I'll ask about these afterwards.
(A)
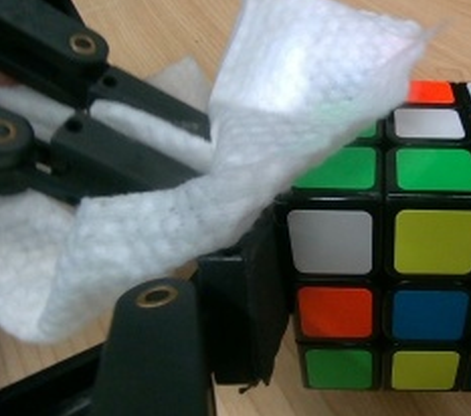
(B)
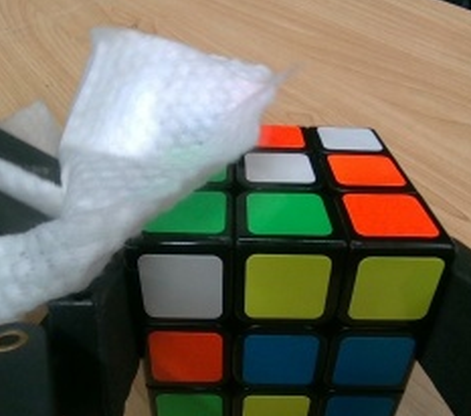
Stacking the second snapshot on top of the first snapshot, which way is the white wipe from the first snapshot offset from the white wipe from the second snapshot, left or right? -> right
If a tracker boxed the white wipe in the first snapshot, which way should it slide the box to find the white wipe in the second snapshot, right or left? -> left
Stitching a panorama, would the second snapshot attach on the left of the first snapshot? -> no
